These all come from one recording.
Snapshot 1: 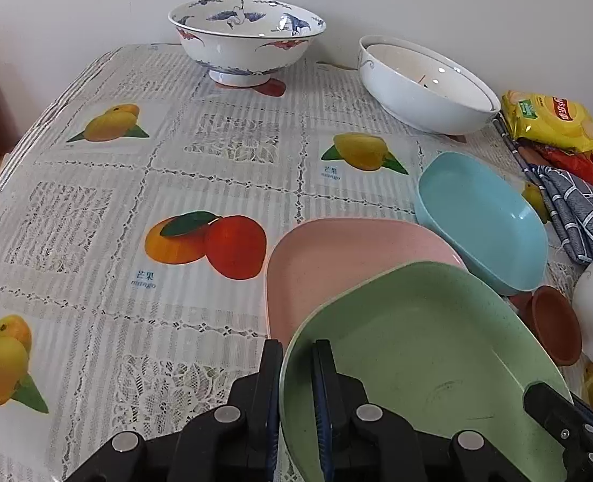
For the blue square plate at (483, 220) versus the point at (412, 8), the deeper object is the point at (412, 8).
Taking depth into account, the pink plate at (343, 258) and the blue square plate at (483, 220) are 17cm apart.
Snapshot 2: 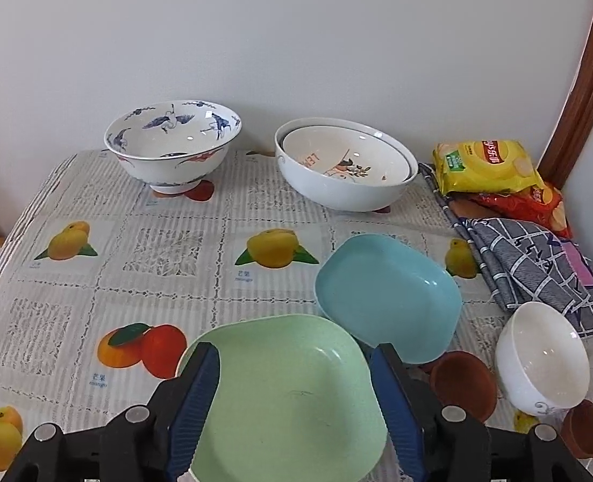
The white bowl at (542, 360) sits 28cm from the camera.
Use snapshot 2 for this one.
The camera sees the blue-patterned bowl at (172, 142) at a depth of 46cm.
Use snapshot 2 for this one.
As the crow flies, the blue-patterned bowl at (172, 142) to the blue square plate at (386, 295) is 37cm.
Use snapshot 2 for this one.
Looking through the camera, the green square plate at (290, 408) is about 23cm away.
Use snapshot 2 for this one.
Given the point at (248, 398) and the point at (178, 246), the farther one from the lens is the point at (178, 246).
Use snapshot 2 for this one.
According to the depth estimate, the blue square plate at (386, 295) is 33cm from the camera.
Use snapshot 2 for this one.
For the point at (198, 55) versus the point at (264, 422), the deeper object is the point at (198, 55).
